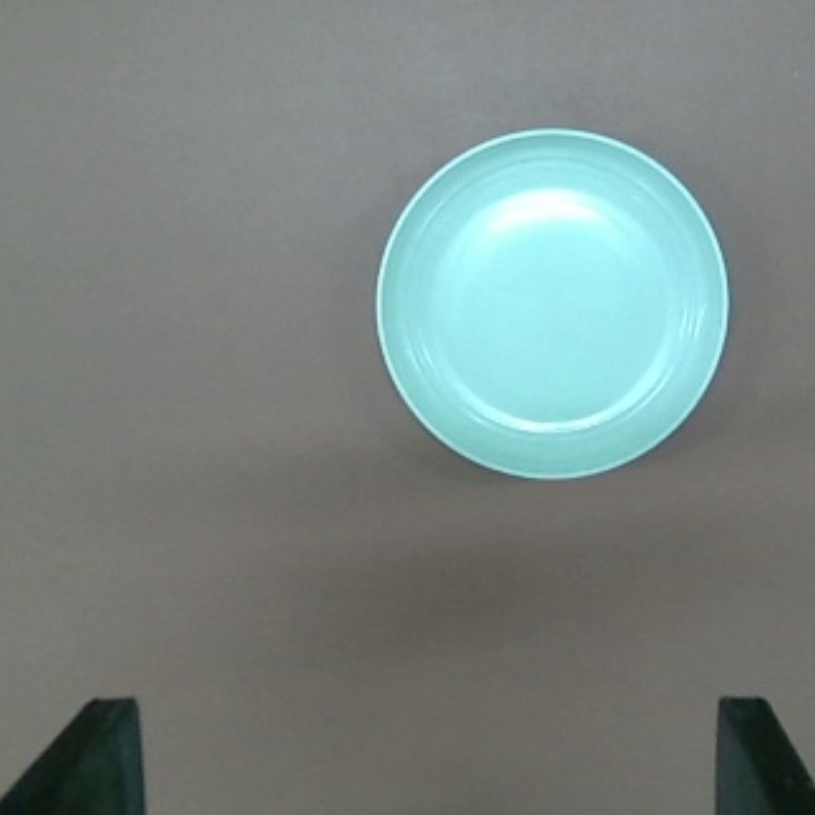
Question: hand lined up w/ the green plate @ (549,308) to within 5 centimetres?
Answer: no

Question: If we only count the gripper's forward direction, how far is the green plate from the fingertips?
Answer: 41 centimetres

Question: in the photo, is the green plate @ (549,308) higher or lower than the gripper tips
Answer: higher

